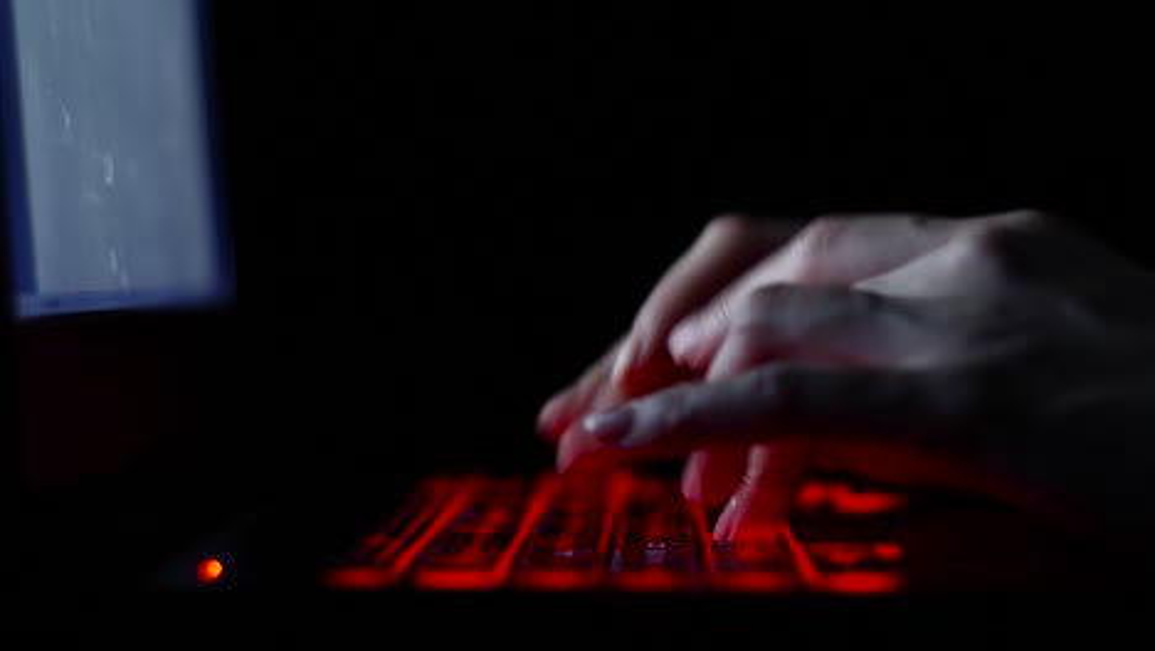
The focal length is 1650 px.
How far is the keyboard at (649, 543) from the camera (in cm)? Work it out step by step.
Edge pixels: (357, 546), (904, 550)
Real size ≈ 11.6 cm
Apparent size = √((904 − 357)² + (550 − 546)²) = 547 px
Distance from the camera = focal length × real size ÷ apparent size = 1650 × 11.6 ÷ 547 = 35.0 cm
